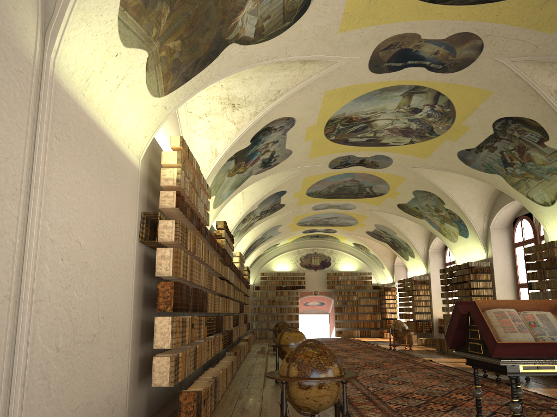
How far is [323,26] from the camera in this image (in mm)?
9048

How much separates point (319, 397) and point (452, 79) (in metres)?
8.85

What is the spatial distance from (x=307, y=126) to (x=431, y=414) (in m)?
8.37

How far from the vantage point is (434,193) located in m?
20.0

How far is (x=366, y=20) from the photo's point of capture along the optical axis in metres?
9.26

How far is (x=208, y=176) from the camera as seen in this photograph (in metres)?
12.2

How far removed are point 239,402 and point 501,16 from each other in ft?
30.5

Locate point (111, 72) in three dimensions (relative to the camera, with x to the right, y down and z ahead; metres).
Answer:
(-2.00, -1.74, 5.77)

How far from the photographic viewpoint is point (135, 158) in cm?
736

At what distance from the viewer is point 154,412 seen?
29.3ft

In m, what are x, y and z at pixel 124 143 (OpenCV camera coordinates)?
(-2.18, -1.07, 6.84)

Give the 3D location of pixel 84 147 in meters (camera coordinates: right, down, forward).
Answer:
(-2.16, -0.78, 5.36)

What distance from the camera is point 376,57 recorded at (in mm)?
10803

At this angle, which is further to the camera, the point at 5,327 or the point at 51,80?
the point at 51,80

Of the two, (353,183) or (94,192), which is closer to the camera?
(94,192)

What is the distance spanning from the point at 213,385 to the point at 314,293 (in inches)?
1118

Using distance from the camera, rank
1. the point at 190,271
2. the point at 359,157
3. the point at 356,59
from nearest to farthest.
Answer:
the point at 190,271 < the point at 356,59 < the point at 359,157

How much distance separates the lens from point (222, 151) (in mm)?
12000

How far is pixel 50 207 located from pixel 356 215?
2440 centimetres

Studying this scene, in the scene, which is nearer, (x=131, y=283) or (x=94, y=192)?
(x=94, y=192)

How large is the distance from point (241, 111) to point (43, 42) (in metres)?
7.09

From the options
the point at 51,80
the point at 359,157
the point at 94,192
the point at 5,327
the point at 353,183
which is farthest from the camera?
the point at 353,183

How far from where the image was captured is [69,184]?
4.97m
